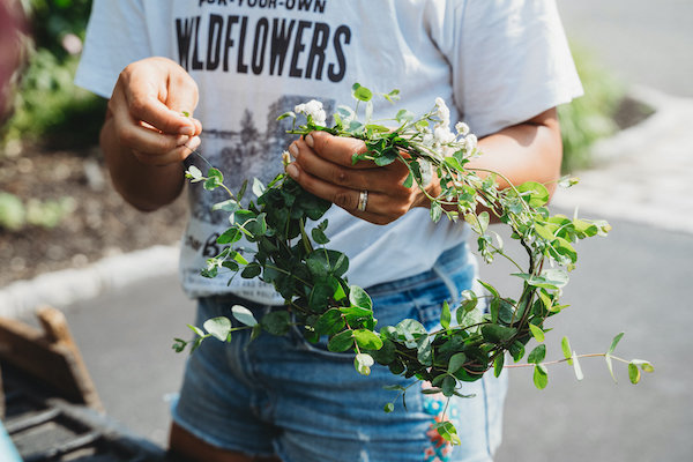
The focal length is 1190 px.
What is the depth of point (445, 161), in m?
0.907
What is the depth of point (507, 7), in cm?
106.6
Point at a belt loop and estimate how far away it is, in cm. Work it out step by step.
Pixel: (448, 284)
Edge pixels: (436, 265), (459, 302)
Size in the image = sqrt((459 - 436)**2 + (302 - 265)**2) = 44 px
True size ~ 4.2 cm
Depth = focal length * true size / size in the image = 1190 * 4.2 / 44 = 113.6 cm
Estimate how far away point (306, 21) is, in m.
1.112
